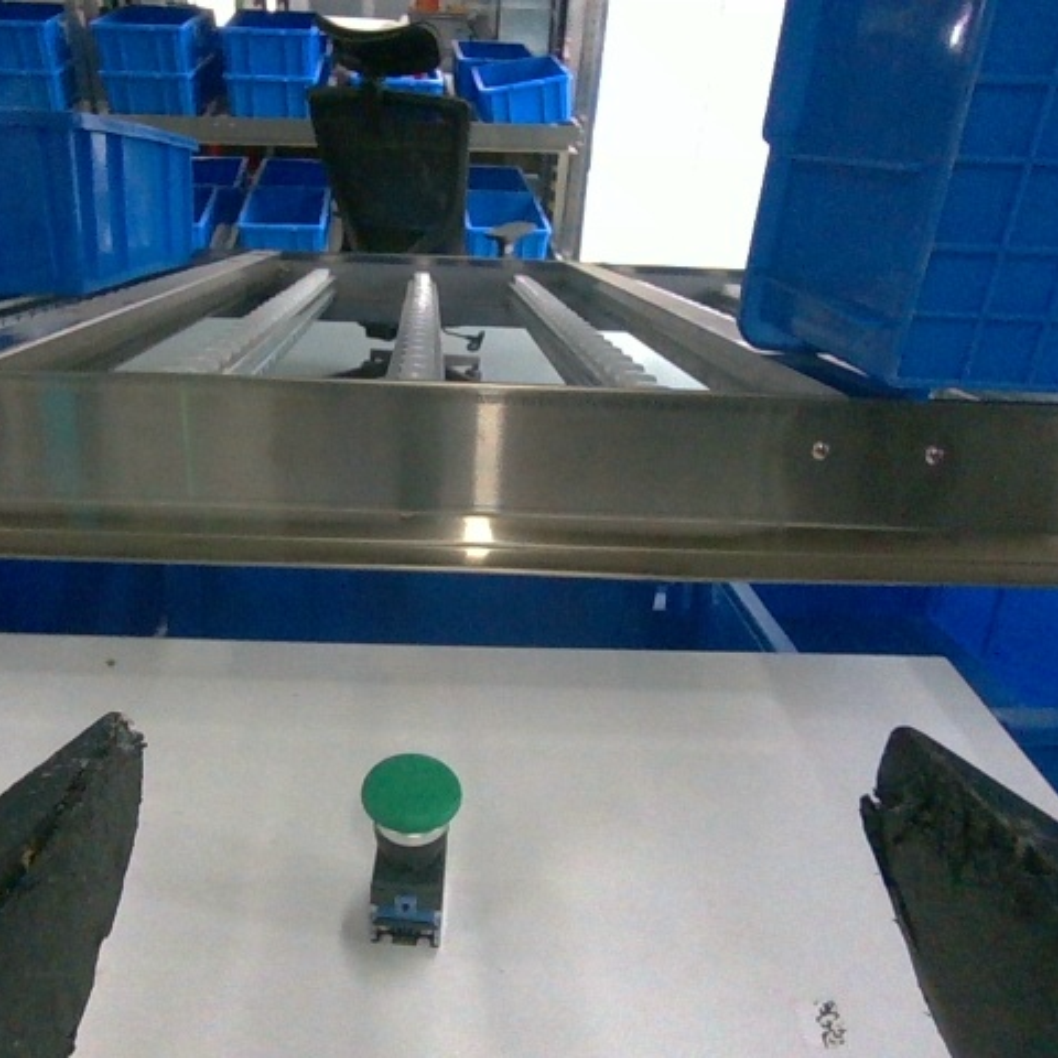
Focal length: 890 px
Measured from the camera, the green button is 34.1 centimeters away.
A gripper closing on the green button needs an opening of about 3.8 centimeters.
